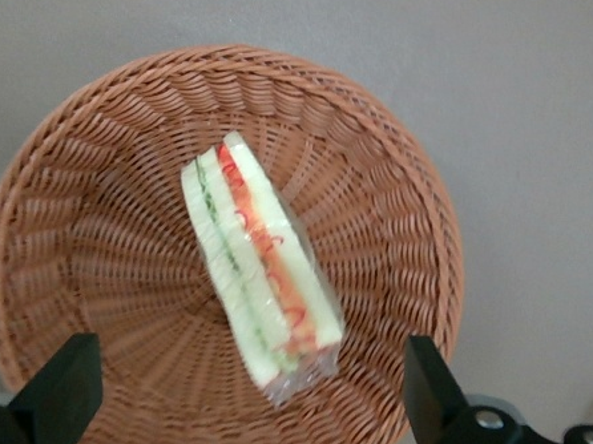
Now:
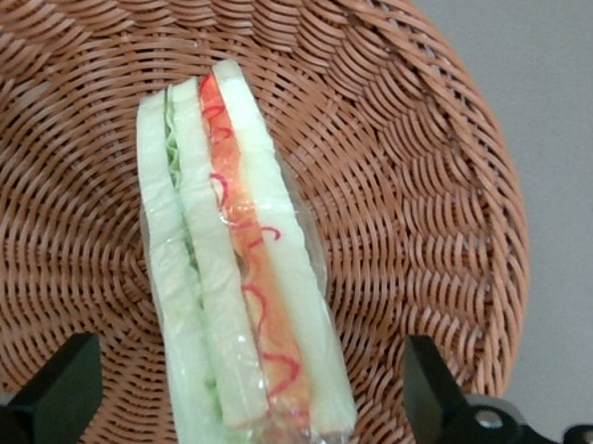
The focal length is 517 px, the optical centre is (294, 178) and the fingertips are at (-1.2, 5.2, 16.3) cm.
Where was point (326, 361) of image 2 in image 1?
[320, 306]
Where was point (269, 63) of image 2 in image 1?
[260, 125]
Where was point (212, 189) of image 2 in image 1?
[238, 220]
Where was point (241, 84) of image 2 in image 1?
[243, 147]
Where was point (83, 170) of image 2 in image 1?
[152, 222]
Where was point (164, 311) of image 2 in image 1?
[223, 298]
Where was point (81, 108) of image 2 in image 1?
[143, 181]
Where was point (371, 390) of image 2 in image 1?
[378, 335]
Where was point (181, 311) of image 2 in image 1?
[233, 295]
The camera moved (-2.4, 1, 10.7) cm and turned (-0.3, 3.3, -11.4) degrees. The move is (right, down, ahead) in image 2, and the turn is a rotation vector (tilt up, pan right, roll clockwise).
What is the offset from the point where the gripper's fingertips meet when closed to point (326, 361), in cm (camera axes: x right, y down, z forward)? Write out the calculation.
Match in image 1: (320, 306)
Lens distortion: small
Without the rotation = (320, 306) rotated by (0.3, -3.3, 11.4) degrees = (265, 303)
Disparity in x = 265 − 326 = -61 px
Pixels from centre = 265 − 294 = -29 px
Depth = (focal length × move right − pixels from centre × move ahead) / disparity = (517 × (-2.4) − (-29) × 10.7) / (-61) = (-1240.8 − (-310.3)) / (-61) = -930.5 / (-61) = 15.3 cm
Right of the camera = (x − centre x) × depth / focal length = (326 − 294) × 15.3 / 517 = 0.9 cm
Down from the camera = (y − centre y) × depth / focal length = (361 − 178) × 15.3 / 517 = 5.4 cm
From the fingertips = (right, down, depth) − fingertips = (0.9, 5.4, 15.3) − (-1.2, 5.2, 16.3) = (2.1, 0.2, -1.0) cm
Between the fingers? maybe
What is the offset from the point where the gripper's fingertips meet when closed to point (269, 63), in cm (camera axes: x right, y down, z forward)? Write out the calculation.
Match in image 1: (260, 125)
Lens distortion: small
Without the rotation = (260, 125) rotated by (0.3, -3.3, 11.4) degrees = (242, 113)
Disparity in y = 113 − 63 = 50 px
Pixels from centre = 113 − 178 = -65 px
Depth = (focal length × move down − pixels from centre × move ahead) / disparity = (517 × 1 − (-65) × 10.7) / 50 = (517 − (-695.5)) / 50 = 1212.5 / 50 = 24.2 cm
Right of the camera = (x − centre x) × depth / focal length = (269 − 294) × 24.2 / 517 = -1.2 cm
Down from the camera = (y − centre y) × depth / focal length = (63 − 178) × 24.2 / 517 = -5.4 cm
From the fingertips = (right, down, depth) − fingertips = (-1.2, -5.4, 24.2) − (-1.2, 5.2, 16.3) = (0.0, -10.6, 7.9) cm
Between the fingers? no
